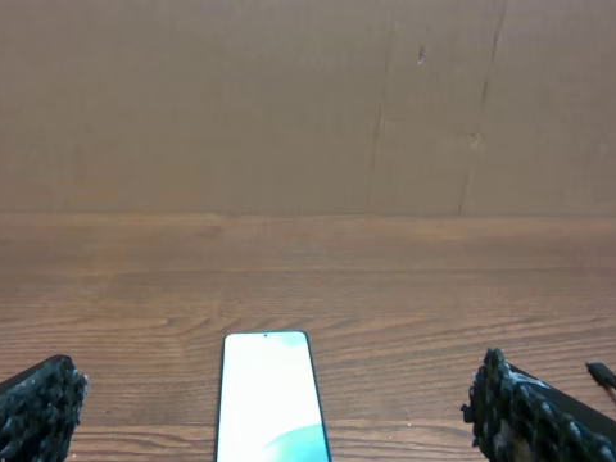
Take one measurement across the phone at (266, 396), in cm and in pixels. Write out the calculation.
Real size ≈ 7.2 cm
Edge pixels: (221, 396), (317, 396)
Size in the image = 317 − 221 = 96 px
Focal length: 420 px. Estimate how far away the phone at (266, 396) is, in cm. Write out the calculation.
Distance = focal length × real size / size in the image = 420 × 7.2 / 96 = 31.5 cm
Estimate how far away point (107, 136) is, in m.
0.583
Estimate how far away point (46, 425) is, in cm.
8.4
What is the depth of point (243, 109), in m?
0.575
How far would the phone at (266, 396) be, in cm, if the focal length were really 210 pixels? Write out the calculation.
Distance = focal length × real size / size in the image = 210 × 7.2 / 96 = 15.8 cm
